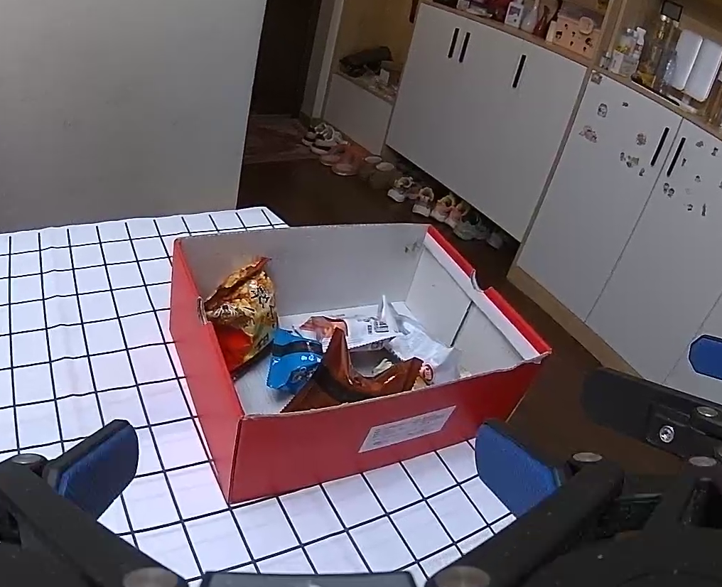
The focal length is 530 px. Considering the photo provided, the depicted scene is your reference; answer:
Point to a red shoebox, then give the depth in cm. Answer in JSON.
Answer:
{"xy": [371, 443], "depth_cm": 35.8}

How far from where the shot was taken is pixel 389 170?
2.45m

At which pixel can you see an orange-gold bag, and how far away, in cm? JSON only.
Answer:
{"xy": [246, 314], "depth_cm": 40.3}

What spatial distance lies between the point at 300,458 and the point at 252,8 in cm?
108.5

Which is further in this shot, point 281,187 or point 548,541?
point 281,187

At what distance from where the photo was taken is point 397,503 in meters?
0.37

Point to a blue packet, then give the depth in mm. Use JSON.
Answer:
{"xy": [293, 368], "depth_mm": 410}

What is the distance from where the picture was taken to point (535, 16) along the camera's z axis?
1.98m

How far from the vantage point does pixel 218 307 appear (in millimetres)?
400

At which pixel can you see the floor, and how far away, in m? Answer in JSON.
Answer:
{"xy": [361, 200], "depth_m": 2.353}

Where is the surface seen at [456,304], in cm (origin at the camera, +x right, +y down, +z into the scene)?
(9.1, 1.0, 49.9)

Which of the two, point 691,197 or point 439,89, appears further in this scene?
point 439,89

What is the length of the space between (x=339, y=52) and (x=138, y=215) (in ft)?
6.19

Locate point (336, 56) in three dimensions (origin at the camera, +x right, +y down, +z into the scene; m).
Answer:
(-0.112, -1.288, 2.693)

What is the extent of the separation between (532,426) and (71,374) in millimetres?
1335

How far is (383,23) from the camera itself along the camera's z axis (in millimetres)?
2694

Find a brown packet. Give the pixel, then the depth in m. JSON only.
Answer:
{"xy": [357, 382], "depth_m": 0.380}

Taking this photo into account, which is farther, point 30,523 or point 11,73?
point 11,73

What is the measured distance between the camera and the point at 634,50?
5.050ft

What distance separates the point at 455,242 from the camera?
2.22 m

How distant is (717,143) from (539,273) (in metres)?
0.85

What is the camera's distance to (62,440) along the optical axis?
335 mm
